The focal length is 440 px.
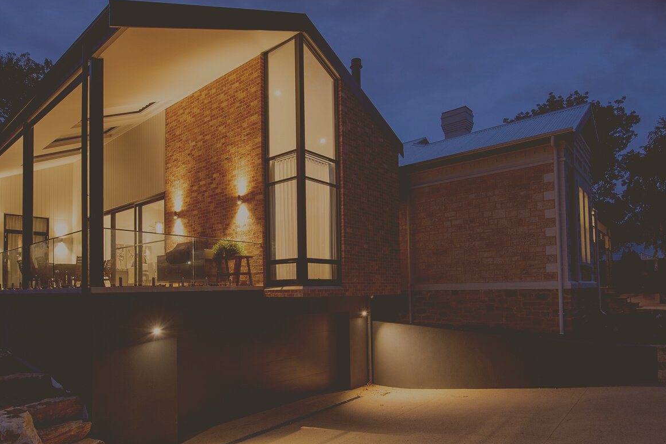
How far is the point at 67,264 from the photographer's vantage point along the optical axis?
671 cm

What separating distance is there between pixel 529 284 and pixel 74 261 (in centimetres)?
894

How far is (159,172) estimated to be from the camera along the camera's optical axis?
11.8m

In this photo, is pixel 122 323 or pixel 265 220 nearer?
pixel 122 323

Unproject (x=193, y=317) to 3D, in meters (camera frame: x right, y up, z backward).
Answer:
(-2.30, -1.57, -7.06)

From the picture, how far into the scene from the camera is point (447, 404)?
8.19 metres

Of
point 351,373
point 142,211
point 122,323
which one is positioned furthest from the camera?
point 142,211

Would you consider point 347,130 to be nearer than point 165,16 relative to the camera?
No

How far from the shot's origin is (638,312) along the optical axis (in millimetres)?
11737

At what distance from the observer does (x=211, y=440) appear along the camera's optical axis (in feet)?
21.7

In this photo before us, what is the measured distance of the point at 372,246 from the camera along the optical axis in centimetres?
950

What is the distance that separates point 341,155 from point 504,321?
205 inches

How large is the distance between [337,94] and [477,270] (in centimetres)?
517

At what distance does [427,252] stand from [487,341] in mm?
2702

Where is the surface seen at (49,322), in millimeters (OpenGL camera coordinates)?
(-4457, -1586, -6643)

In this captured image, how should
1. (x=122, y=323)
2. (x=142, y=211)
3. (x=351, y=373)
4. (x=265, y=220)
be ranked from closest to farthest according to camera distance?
(x=122, y=323), (x=265, y=220), (x=351, y=373), (x=142, y=211)

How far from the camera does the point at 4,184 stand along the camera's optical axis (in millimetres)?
13523

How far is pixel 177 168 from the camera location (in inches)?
436

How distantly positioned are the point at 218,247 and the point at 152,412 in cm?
321

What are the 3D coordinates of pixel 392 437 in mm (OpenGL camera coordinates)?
(855, -3135, -6323)

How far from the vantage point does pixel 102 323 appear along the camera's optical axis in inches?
222

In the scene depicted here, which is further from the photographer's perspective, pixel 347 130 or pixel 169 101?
pixel 169 101

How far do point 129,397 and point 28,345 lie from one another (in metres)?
3.14
